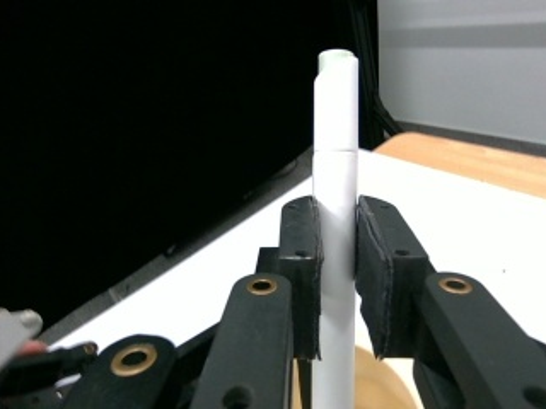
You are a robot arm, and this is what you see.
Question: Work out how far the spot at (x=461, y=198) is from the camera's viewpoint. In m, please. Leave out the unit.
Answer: 0.342

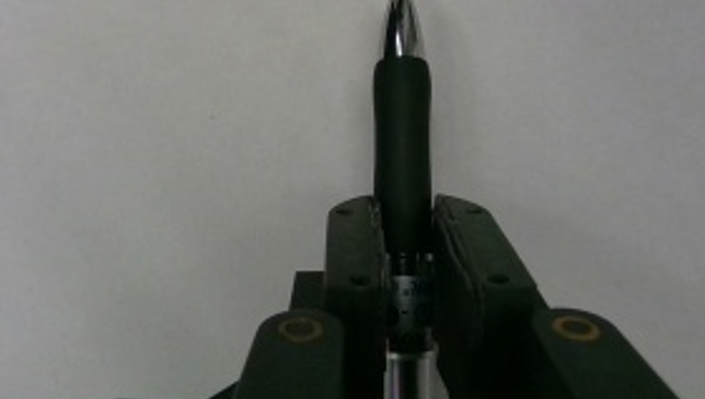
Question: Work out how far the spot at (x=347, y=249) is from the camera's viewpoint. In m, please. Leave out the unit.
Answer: 0.080

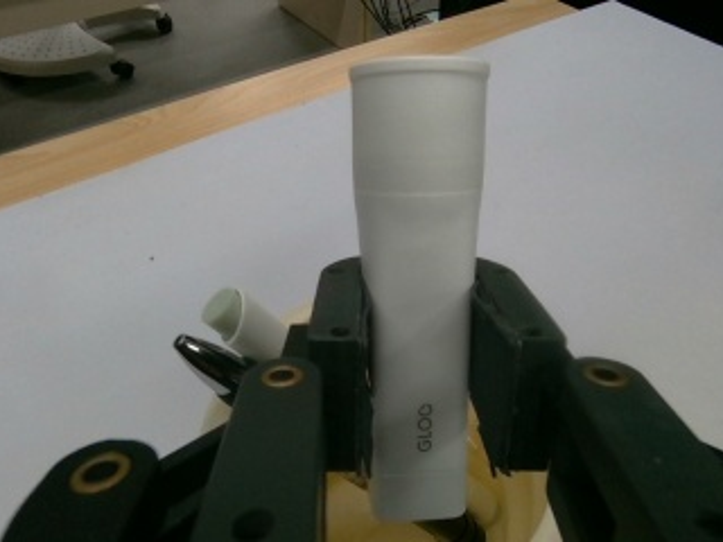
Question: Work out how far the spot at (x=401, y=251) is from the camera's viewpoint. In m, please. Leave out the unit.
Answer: 0.088

